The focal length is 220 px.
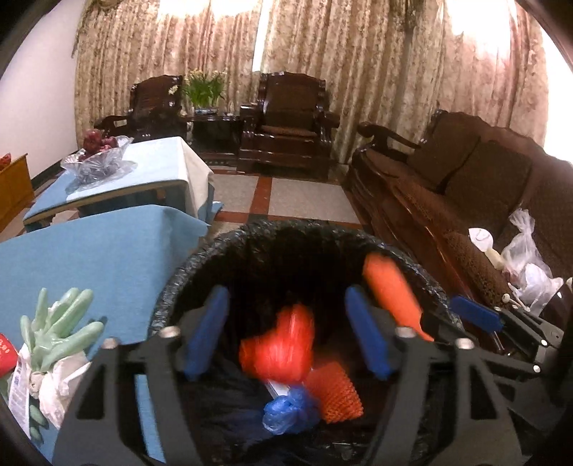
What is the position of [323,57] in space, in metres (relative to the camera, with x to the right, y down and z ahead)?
(0.395, -1.997, 1.866)

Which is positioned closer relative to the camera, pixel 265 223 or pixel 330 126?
pixel 265 223

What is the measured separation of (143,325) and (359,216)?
1420 mm

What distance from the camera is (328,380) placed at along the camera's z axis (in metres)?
0.271

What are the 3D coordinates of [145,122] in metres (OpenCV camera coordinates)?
(-1.435, -1.138, 1.657)

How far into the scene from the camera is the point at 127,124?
1.842 metres

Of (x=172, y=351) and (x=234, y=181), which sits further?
(x=234, y=181)

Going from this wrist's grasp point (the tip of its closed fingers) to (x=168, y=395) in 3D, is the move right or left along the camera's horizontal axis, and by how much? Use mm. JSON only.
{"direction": "left", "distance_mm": 33}

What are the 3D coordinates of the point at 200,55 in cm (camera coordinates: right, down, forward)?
(-100.1, -205.7, 173.8)

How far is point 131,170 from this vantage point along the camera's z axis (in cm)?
50.6

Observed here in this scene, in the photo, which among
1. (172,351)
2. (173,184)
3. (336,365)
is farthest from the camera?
(173,184)

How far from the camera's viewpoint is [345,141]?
95.59 inches

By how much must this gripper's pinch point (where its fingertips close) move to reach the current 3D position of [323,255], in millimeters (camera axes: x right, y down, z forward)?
(51, -6, 187)

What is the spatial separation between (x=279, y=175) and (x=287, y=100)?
2.952ft

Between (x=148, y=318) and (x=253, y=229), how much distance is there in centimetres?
16.9

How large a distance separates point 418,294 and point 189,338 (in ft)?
0.907

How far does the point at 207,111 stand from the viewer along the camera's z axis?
1.731 meters

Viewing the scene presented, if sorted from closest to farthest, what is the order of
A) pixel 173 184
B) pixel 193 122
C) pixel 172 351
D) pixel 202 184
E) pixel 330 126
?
1. pixel 172 351
2. pixel 173 184
3. pixel 202 184
4. pixel 330 126
5. pixel 193 122

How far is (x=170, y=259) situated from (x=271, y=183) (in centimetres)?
151.1

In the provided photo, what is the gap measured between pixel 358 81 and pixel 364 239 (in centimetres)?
256.1

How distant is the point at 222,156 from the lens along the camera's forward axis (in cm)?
192.5

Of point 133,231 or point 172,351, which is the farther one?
point 133,231

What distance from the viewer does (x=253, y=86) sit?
6.744 ft

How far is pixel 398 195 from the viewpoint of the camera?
97.5cm

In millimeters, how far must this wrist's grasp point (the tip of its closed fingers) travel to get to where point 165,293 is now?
130

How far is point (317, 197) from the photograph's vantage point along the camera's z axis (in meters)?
1.621

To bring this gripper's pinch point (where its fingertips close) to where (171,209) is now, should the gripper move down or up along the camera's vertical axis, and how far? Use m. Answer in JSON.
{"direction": "up", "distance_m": 0.085}
